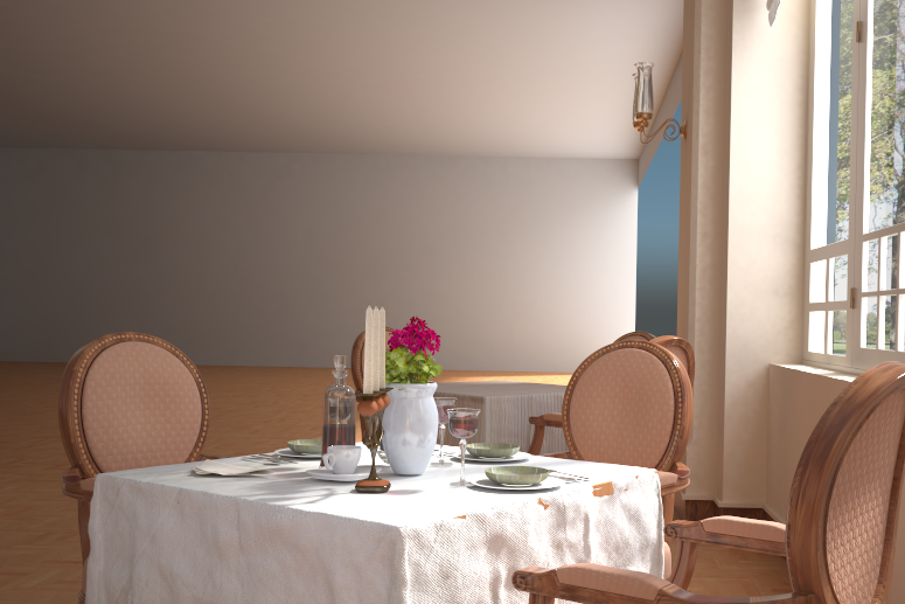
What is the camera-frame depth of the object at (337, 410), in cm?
201.3
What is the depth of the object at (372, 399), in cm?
179.9
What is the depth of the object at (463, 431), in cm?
186.4
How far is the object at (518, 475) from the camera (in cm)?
188.0
